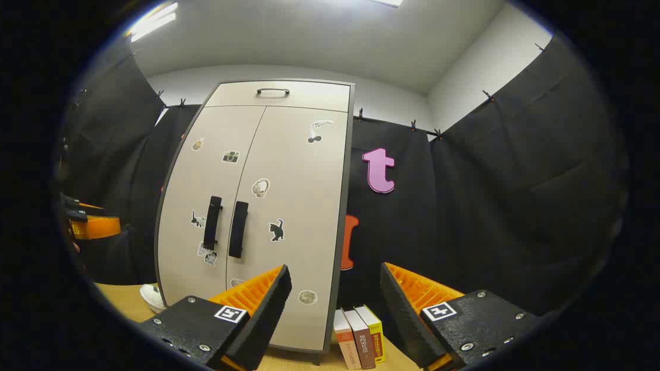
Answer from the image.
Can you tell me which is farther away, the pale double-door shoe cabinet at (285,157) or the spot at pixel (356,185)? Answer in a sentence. Comparing the spot at pixel (356,185) and the pale double-door shoe cabinet at (285,157), the more distant object is the spot at pixel (356,185).
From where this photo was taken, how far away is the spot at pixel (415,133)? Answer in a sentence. The camera is separated from the spot at pixel (415,133) by 122.5cm.
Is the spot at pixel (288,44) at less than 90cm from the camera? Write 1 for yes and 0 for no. 0
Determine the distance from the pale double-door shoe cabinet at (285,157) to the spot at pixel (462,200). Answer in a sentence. distance from the pale double-door shoe cabinet at (285,157) to the spot at pixel (462,200) is roughly 89.5cm
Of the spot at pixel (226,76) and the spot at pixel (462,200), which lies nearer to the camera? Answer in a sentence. Comparing the spot at pixel (226,76) with the spot at pixel (462,200), the nearer to the camera is the spot at pixel (462,200).
